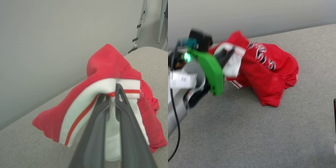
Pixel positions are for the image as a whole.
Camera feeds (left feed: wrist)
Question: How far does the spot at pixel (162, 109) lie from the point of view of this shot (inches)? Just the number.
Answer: 11.3

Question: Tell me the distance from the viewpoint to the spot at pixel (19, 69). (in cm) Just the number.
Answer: 45.7

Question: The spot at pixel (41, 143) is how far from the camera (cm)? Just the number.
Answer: 27.0

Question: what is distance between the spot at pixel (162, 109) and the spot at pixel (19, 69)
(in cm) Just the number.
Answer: 49.5

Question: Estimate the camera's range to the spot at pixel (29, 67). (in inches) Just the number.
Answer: 18.9

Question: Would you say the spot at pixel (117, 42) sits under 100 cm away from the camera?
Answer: yes

